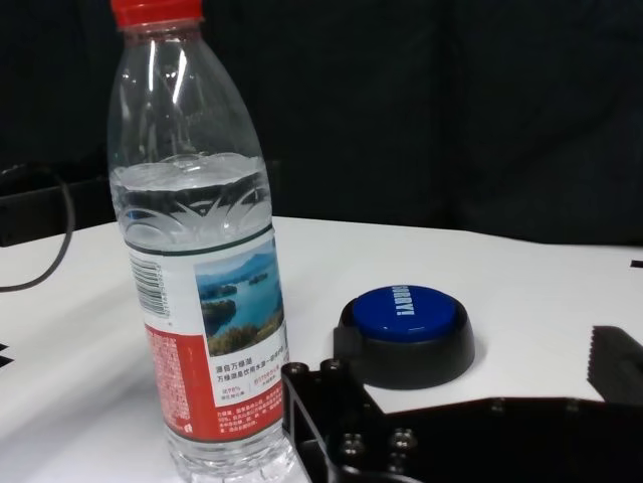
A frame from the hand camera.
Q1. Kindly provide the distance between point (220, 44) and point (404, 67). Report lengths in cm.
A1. About 18.3 centimetres, straight-line.

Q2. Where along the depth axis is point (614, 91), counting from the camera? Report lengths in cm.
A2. It's about 49.2 centimetres away.

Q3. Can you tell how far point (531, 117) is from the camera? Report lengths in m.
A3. It's roughly 0.527 metres from the lens.

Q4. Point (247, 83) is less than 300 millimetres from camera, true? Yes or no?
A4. no

